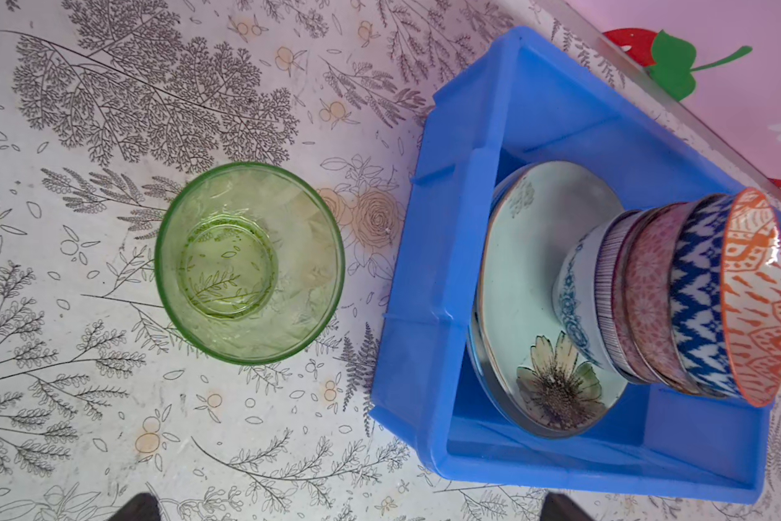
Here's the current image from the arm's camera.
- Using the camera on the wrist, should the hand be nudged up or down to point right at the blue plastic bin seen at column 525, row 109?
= up
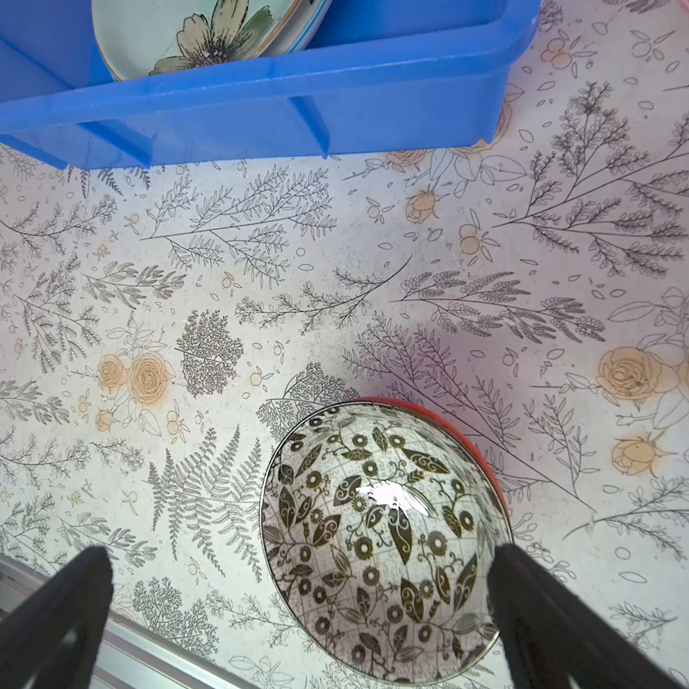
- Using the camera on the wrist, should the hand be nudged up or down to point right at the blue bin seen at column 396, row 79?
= up
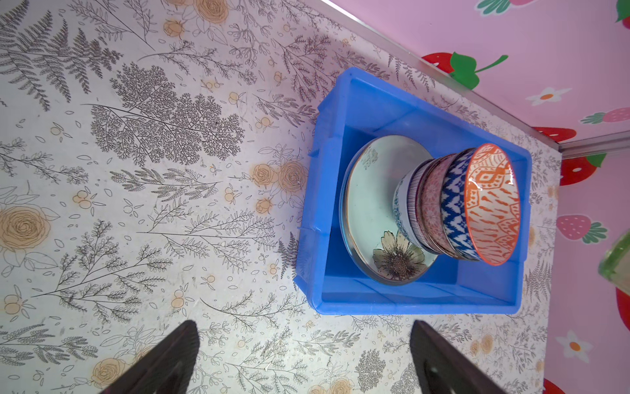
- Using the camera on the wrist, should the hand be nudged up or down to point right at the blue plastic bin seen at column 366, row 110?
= up
